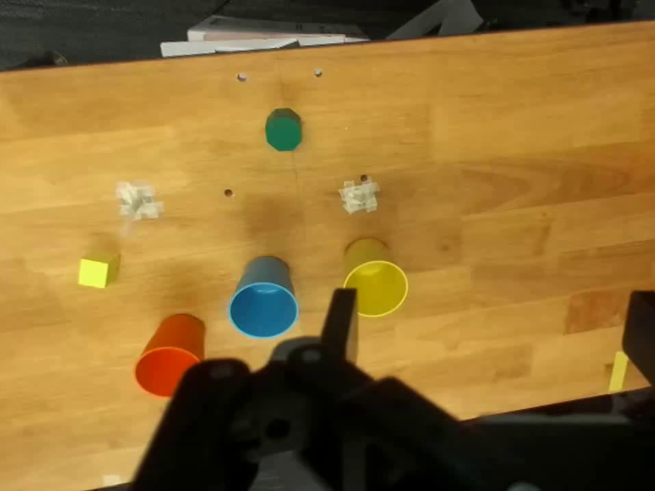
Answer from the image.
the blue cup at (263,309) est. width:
7.3 centimeters
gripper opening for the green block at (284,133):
3.9 centimeters
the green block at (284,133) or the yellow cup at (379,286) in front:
the green block
